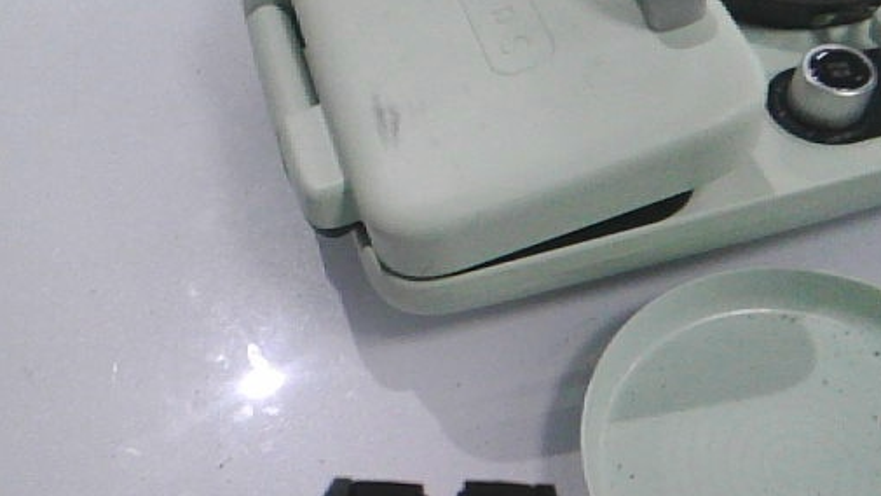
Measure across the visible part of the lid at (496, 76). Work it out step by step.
Actual size ≈ 15.9 cm
Edge pixels: (332, 133), (718, 0)
Apparent size = sqrt((718 - 332)^2 + (133 - 0)^2) = 408 px
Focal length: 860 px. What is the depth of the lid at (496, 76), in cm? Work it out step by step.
Depth = focal length * actual size / apparent size = 860 * 15.9 / 408 = 33.5 cm
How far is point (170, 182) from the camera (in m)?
0.45
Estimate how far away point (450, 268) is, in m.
0.34
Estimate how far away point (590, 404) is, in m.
0.36
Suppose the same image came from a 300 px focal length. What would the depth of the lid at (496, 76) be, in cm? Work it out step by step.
Depth = focal length * actual size / apparent size = 300 * 15.9 / 408 = 11.7 cm
